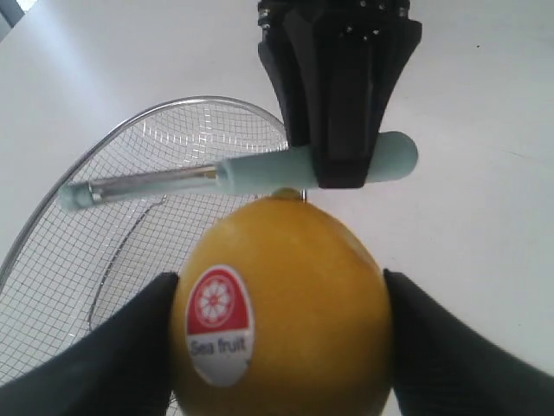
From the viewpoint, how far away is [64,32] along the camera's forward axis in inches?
24.26

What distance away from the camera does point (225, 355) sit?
0.086 m

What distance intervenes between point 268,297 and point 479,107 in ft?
1.339

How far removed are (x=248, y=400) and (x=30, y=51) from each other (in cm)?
65.9

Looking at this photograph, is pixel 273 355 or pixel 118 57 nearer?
pixel 273 355

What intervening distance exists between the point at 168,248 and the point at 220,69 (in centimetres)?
23.5

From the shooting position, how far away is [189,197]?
414 mm

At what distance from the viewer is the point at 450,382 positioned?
0.075 meters

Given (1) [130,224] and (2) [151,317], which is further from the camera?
(1) [130,224]

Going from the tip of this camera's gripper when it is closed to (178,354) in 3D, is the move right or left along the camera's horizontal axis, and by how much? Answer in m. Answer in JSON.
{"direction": "left", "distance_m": 0.023}

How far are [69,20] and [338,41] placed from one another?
0.611 metres

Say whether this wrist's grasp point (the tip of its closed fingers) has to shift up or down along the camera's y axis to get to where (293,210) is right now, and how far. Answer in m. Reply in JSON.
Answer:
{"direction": "up", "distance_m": 0.027}

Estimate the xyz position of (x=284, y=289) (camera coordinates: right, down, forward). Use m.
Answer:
(0.002, 0.021, 0.089)

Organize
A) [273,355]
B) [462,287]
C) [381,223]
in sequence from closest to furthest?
[273,355] → [462,287] → [381,223]

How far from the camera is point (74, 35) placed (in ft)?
1.993

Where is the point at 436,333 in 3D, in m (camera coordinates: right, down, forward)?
(0.031, 0.028, 0.084)

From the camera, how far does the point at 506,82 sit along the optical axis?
438 mm

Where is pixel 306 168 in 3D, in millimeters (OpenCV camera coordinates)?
(12, -8, 171)

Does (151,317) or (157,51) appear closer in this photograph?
(151,317)

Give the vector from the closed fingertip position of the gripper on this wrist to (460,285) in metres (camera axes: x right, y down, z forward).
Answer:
(0.141, 0.043, 0.213)

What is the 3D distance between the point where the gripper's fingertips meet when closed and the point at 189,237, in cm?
28.5

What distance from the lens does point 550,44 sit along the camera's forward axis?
459mm

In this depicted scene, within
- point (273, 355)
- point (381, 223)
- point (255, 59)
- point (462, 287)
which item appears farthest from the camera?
point (255, 59)

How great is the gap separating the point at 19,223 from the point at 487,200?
44.1 centimetres

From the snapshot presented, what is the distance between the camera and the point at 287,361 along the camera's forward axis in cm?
8.4

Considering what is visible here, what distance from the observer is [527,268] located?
1.087ft

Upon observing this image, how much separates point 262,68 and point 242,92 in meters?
0.041
